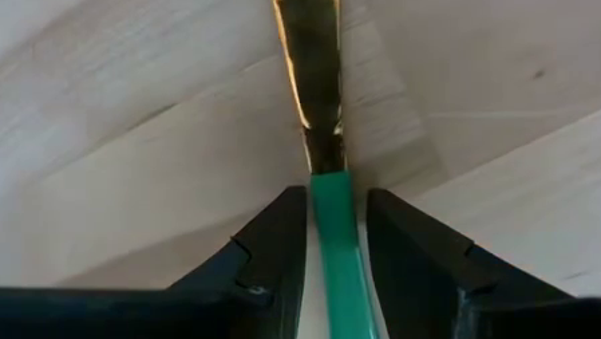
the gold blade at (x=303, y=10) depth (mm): 91
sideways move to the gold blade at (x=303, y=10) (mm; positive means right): -6
